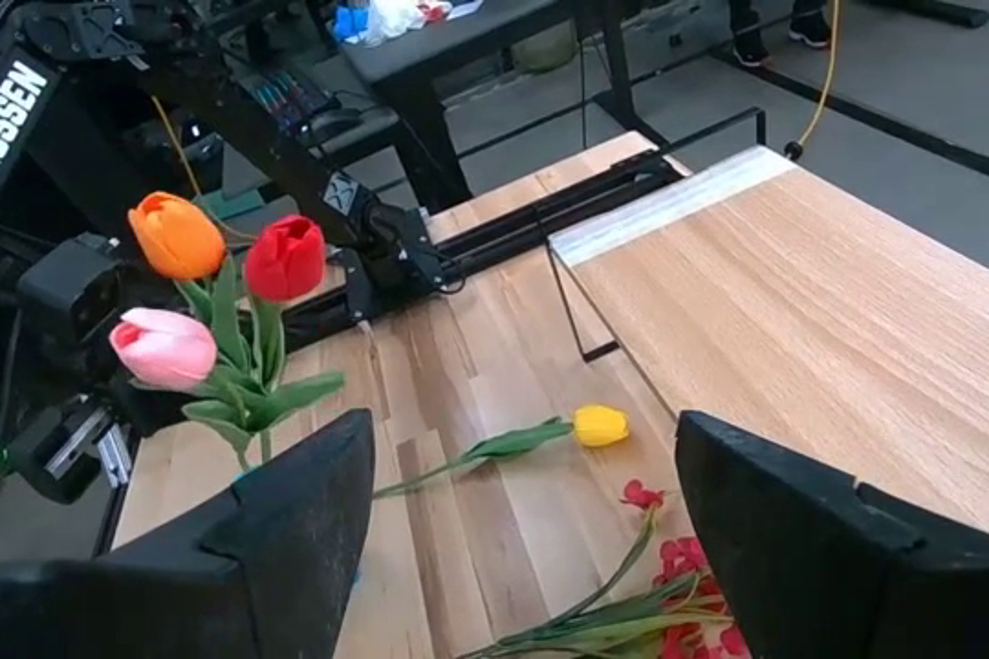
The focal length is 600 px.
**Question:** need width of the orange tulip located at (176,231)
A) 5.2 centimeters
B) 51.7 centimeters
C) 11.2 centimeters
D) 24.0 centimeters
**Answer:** A

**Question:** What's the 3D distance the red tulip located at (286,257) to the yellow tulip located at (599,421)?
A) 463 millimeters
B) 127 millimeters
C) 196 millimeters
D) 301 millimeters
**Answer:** D

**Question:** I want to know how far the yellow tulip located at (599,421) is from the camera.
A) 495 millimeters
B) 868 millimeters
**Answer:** A

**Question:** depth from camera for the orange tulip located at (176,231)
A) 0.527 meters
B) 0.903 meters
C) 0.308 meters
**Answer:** C

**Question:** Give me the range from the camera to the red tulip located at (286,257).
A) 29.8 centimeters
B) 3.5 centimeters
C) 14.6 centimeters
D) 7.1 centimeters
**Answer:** A

